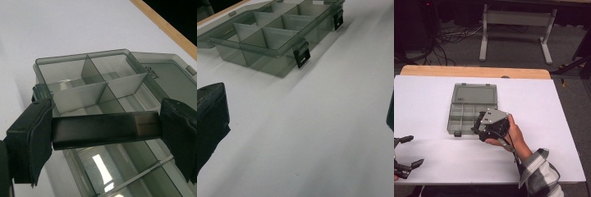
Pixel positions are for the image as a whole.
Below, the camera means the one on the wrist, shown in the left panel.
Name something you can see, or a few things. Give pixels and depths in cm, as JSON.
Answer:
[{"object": "dark rectangular divider strip", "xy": [104, 130], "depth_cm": 8.4}]

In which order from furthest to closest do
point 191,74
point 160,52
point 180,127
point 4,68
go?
1. point 160,52
2. point 191,74
3. point 4,68
4. point 180,127

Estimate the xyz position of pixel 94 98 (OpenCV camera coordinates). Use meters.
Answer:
(-0.005, 0.000, 0.210)

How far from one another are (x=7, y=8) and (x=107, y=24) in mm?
189

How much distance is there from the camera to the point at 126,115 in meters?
0.089

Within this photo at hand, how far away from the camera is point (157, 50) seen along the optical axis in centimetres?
35.9

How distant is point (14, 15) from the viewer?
30.1 centimetres

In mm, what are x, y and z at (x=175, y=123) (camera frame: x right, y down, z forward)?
(33, 11, 77)

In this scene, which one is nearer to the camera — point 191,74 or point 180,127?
point 180,127

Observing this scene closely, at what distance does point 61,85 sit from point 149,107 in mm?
122

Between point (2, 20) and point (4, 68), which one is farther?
point (2, 20)

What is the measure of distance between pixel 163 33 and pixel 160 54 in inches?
5.35

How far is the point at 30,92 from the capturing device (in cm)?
21.1

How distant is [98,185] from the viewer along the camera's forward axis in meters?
0.167

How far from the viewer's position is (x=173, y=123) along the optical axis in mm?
79

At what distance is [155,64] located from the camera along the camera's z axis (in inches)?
11.88

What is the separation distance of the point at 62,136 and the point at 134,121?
1.38 inches

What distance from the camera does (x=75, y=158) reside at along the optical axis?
13.6cm
